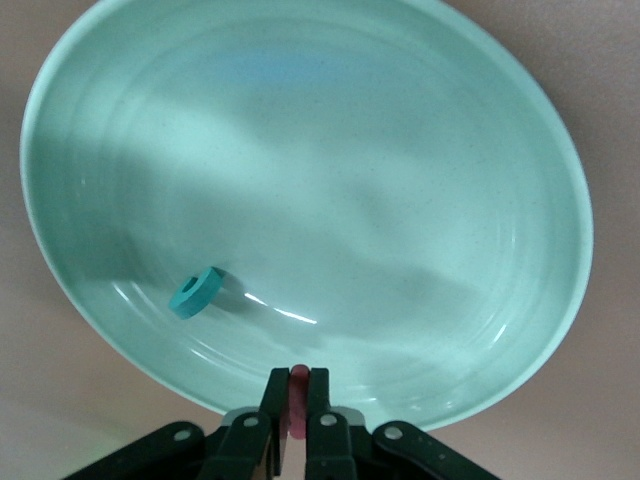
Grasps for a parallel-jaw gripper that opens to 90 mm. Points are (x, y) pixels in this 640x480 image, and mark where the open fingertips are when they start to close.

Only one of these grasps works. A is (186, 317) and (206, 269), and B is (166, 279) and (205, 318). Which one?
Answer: B

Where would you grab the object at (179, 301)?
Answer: [[168, 269], [221, 318]]

